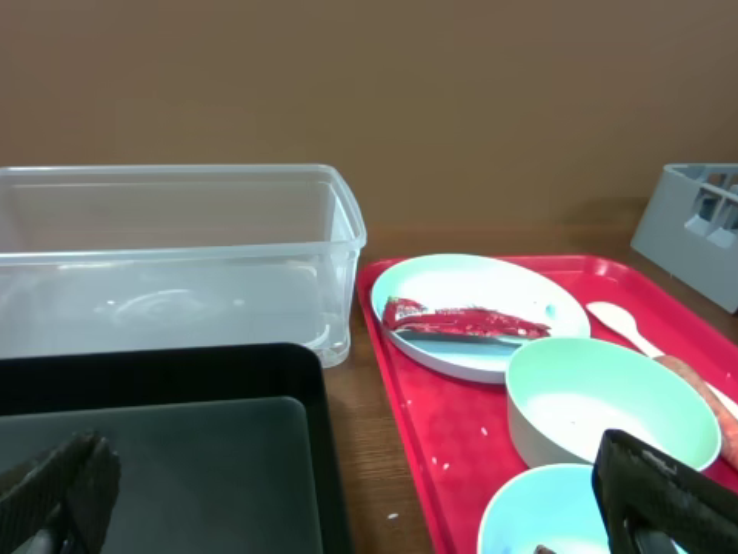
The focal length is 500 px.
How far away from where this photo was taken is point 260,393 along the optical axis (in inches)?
13.68

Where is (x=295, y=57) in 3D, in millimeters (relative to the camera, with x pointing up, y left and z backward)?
(235, 79, -533)

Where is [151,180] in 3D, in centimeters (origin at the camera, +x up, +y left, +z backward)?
(8.9, 20.2, -45.6)

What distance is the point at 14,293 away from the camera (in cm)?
30.8

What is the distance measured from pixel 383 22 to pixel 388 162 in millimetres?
152

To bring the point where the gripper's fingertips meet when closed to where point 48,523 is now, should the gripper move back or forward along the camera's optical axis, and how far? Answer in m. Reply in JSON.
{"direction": "back", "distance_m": 0.020}

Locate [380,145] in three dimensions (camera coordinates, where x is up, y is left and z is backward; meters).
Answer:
(0.156, -0.013, -0.594)

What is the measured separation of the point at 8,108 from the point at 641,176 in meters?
0.759

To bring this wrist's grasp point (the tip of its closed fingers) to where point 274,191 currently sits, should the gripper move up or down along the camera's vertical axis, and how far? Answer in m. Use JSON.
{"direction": "up", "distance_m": 0.117}

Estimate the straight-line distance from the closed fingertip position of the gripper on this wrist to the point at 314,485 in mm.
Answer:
216

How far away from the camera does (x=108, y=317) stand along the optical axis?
0.339 metres

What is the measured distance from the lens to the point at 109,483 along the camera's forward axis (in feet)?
0.302

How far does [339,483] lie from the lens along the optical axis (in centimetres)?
24.6

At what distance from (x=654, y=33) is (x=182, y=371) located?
0.626 meters

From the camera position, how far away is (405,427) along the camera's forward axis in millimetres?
323

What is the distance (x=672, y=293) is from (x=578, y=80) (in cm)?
26.8

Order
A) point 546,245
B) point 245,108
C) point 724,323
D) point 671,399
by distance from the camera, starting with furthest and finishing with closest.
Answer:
point 546,245 → point 245,108 → point 724,323 → point 671,399

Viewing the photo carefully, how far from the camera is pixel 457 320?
395 mm

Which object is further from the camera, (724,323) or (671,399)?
(724,323)

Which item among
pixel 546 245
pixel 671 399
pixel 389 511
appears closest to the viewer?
pixel 389 511

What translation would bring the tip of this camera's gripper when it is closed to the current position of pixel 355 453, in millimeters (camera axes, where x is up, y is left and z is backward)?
(-77, 5, -220)

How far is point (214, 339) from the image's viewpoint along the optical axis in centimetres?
36.2

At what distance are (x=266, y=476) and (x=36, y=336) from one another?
0.188 meters

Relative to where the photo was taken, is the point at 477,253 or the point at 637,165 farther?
the point at 637,165

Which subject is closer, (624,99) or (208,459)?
(208,459)

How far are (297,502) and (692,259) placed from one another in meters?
0.489

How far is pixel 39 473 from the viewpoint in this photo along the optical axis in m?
0.073
